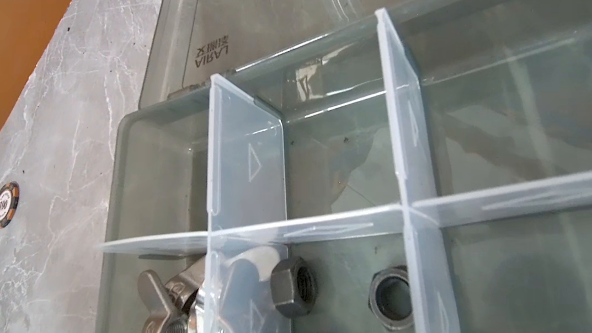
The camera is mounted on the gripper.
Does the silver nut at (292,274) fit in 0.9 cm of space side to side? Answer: no
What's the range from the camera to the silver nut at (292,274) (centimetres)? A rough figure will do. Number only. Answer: 15
